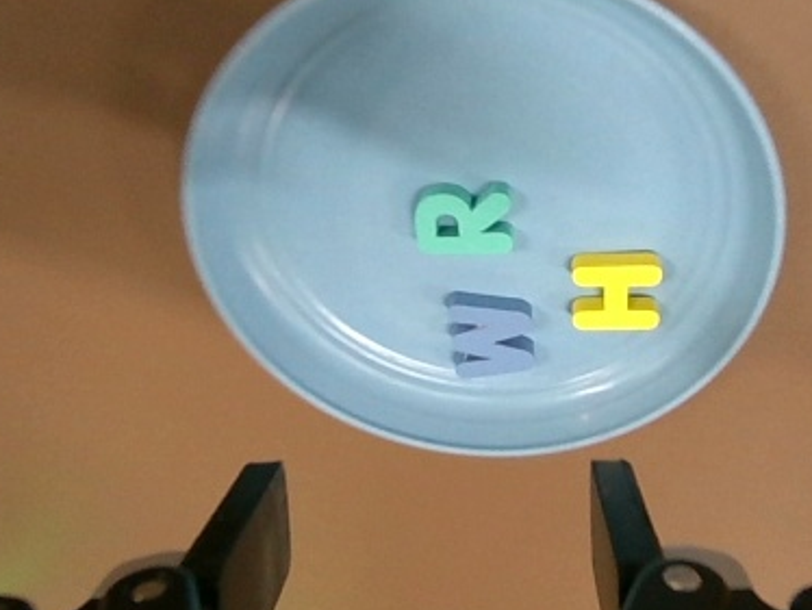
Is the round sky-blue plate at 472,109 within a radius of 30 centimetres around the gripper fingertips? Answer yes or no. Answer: yes
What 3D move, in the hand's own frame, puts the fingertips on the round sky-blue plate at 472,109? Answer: 0.5 centimetres right, 7.2 centimetres up, 12.0 centimetres forward
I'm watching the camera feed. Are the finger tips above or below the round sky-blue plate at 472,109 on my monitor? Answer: below
